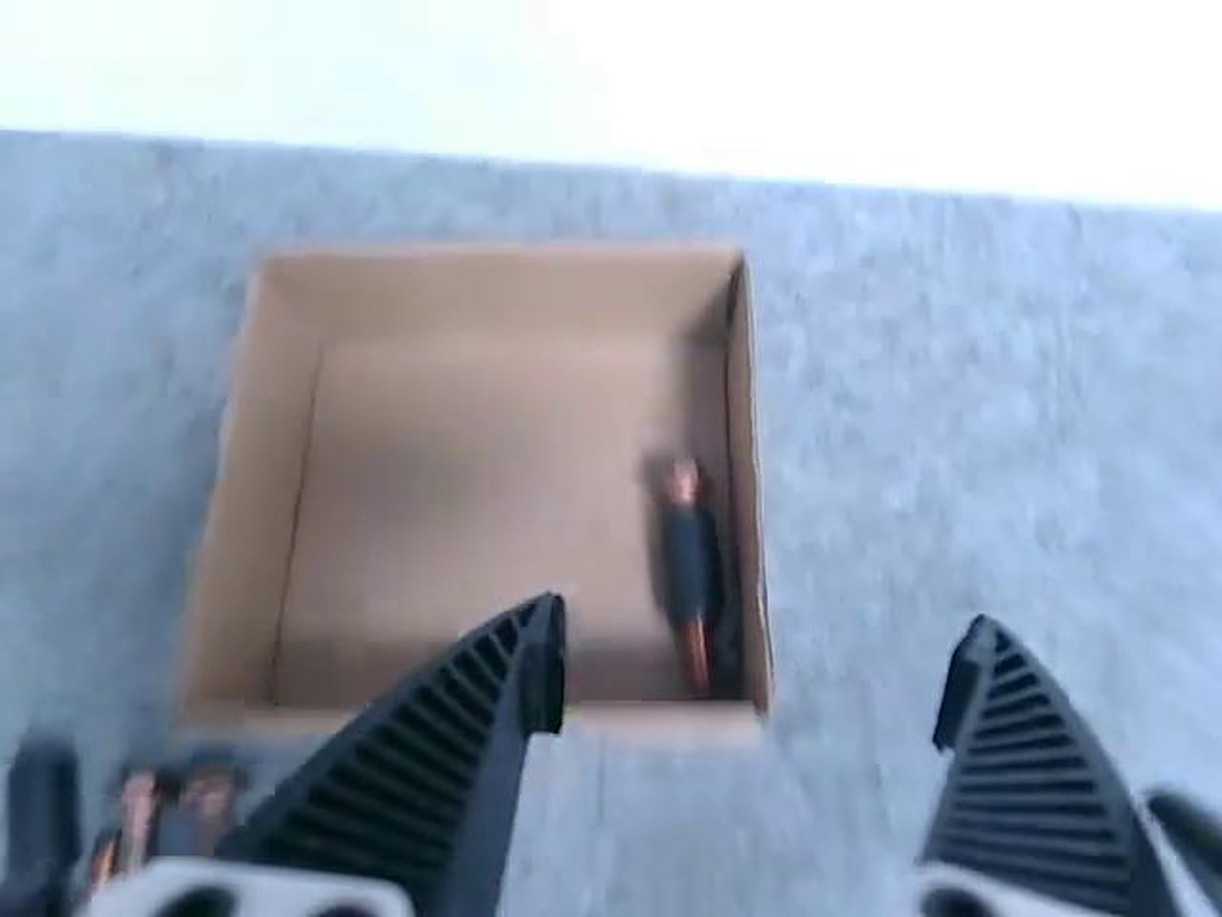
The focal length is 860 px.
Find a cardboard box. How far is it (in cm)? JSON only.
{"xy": [455, 419], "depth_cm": 30.9}
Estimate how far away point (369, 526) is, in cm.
29.7
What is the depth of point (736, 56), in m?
0.298
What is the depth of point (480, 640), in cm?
11.1
